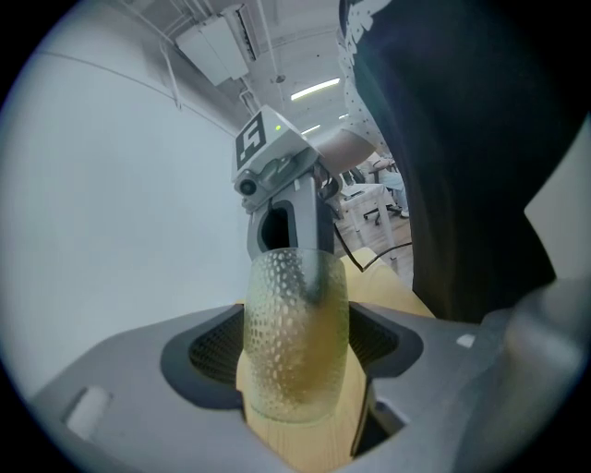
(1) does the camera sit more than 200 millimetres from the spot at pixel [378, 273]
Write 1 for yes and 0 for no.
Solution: 1
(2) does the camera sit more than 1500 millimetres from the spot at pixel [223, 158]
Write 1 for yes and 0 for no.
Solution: 0
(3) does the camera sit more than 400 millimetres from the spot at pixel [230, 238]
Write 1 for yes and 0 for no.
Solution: 1
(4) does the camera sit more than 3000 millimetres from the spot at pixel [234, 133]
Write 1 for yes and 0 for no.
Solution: 0
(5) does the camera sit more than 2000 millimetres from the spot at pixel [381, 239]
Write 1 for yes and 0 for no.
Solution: 0
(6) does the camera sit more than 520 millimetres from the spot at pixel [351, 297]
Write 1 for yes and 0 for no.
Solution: 0
